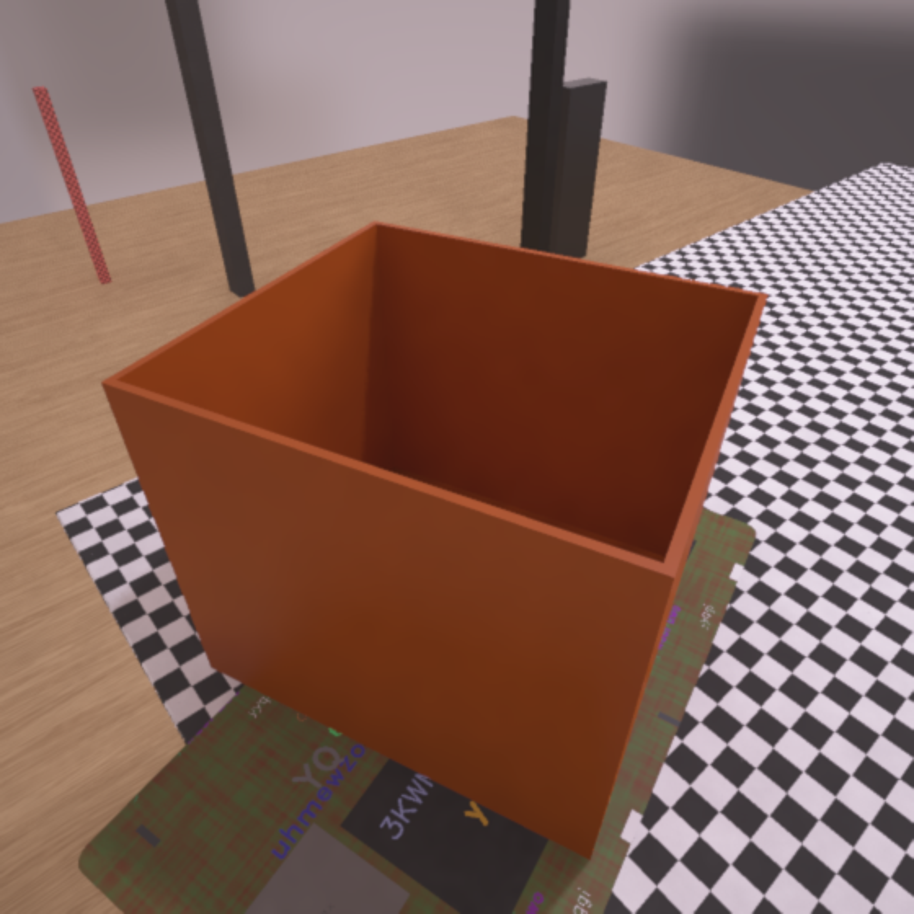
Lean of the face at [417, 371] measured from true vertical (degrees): 0 deg
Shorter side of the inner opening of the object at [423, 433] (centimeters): 27.8 centimeters
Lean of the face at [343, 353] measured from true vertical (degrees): 0 deg
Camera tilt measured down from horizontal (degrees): 39 deg
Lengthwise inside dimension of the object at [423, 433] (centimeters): 31.1 centimeters
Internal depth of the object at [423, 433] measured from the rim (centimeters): 26.9 centimeters
